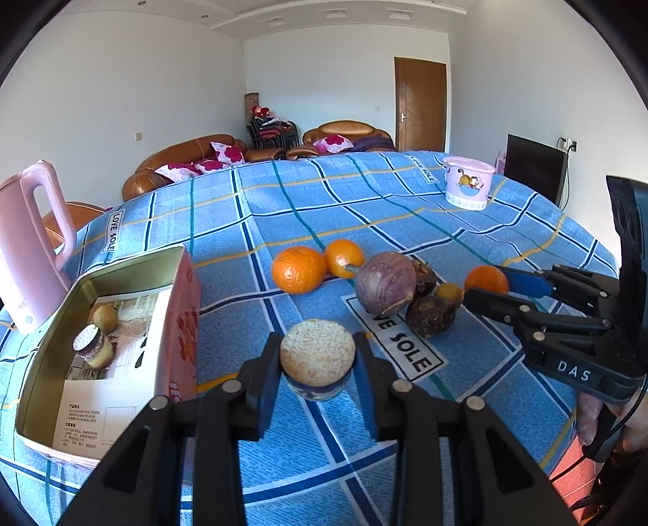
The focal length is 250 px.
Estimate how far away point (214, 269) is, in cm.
25.4
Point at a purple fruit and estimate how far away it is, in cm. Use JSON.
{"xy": [385, 282], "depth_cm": 16.5}
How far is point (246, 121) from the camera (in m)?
3.580
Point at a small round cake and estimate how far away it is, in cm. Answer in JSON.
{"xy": [318, 349], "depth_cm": 10.5}
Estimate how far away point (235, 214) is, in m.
0.346
